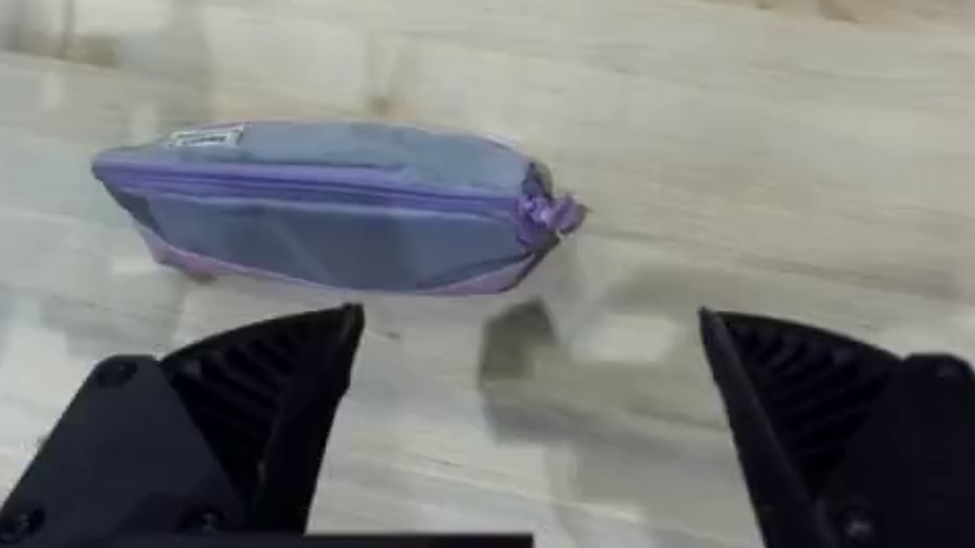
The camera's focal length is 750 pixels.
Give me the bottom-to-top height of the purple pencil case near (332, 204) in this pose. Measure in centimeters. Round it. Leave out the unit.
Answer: 8
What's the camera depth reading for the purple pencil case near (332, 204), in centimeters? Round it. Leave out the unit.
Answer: 35
